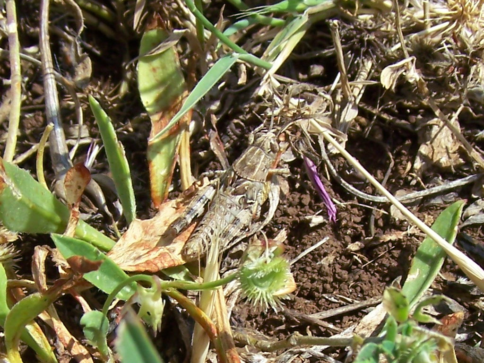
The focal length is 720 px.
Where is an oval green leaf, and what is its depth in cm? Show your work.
Location: (104, 271)
Opposite edges: (53, 234), (131, 295)
Span in pixels = sqrt((131 - 53)**2 + (295 - 234)**2) = 99 px
Actual span ~ 2.0 cm
Distance from the camera = focal length * actual span / span in pixels = 720 * 2.0 / 99 = 14.5 cm
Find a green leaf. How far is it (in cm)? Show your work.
Location: (161, 107)
Opposite edges: (158, 28), (162, 201)
Span in pixels = sqrt((162 - 158)**2 + (201 - 28)**2) = 173 px
Actual span ~ 4.1 cm
Distance from the camera = focal length * actual span / span in pixels = 720 * 4.1 / 173 = 17.1 cm
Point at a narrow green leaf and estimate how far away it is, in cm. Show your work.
Location: (116, 160)
Opposite edges: (90, 95), (133, 219)
Span in pixels = sqrt((133 - 90)**2 + (219 - 95)**2) = 131 px
Actual span ~ 2.9 cm
Distance from the camera = focal length * actual span / span in pixels = 720 * 2.9 / 131 = 15.9 cm
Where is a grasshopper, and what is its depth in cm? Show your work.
Location: (234, 199)
Opposite edges: (184, 258), (278, 143)
Span in pixels = sqrt((278 - 184)**2 + (258 - 143)**2) = 149 px
Actual span ~ 3.4 cm
Distance from the camera = focal length * actual span / span in pixels = 720 * 3.4 / 149 = 16.4 cm
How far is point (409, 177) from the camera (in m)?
0.172
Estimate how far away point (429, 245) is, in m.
0.153
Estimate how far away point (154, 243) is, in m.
0.160
